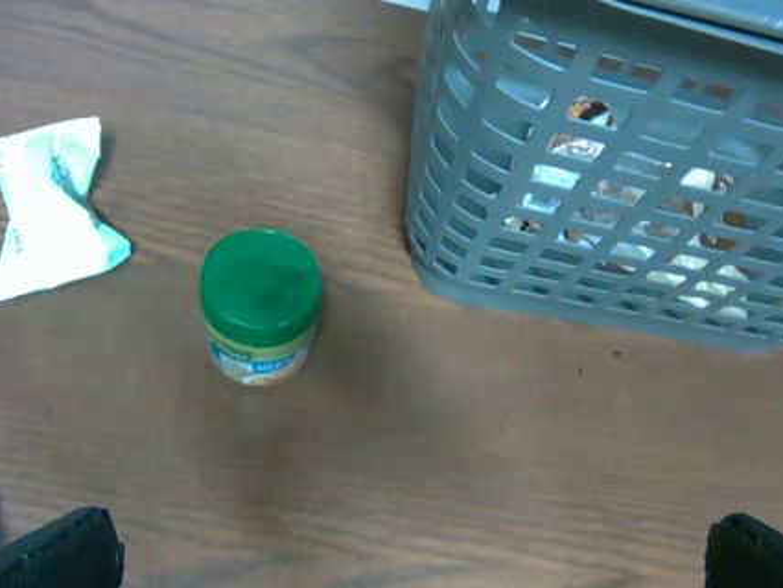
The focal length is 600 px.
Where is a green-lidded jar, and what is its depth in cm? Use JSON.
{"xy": [260, 273], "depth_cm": 33.1}
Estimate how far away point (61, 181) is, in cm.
37.5
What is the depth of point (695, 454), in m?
0.441
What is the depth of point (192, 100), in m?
0.483
